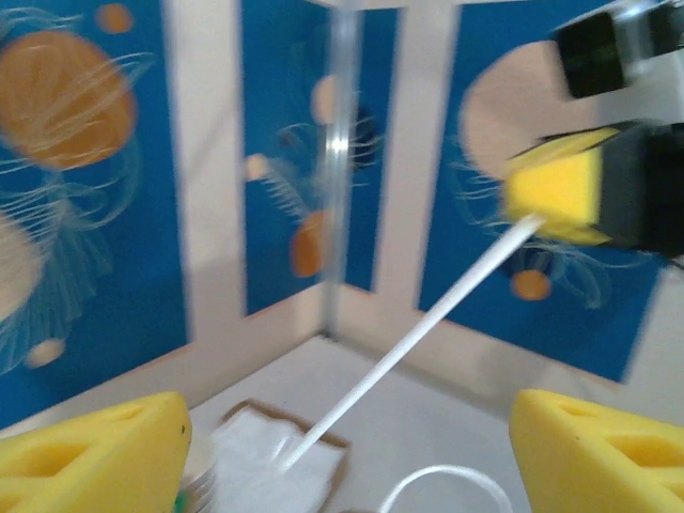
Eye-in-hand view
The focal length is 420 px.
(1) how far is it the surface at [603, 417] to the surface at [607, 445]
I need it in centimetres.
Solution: Approximately 1.0 centimetres.
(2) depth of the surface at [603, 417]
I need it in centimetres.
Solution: Maybe 7.5 centimetres.
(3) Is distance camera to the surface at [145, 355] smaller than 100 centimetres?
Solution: Yes.
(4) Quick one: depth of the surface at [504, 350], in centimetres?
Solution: 85.5 centimetres from the camera.
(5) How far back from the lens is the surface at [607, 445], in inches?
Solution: Maybe 2.6 inches.
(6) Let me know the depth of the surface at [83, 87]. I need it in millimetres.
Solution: 526 millimetres, roughly.
